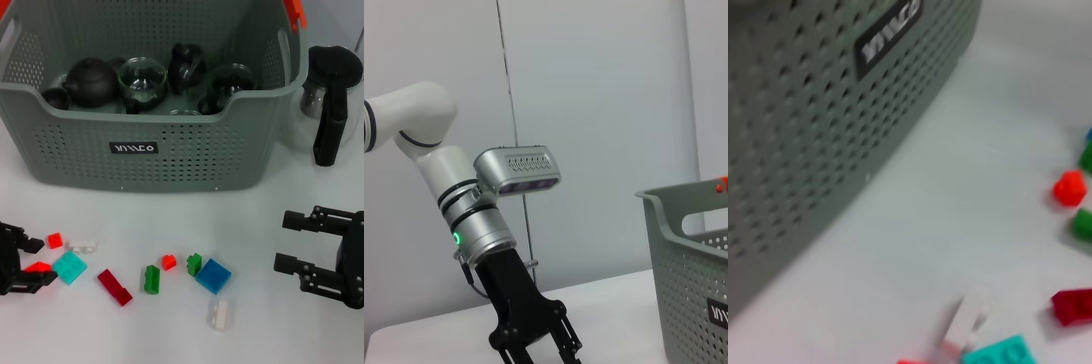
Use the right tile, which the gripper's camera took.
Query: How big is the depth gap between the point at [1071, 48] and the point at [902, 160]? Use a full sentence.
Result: The point at [1071, 48] sits deeper in the scene than the point at [902, 160], by 0.09m.
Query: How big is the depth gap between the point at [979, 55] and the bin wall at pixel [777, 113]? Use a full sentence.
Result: The point at [979, 55] sits deeper in the scene than the bin wall at pixel [777, 113], by 0.20m.
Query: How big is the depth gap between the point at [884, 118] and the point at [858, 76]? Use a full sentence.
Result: The point at [884, 118] sits deeper in the scene than the point at [858, 76], by 0.05m.
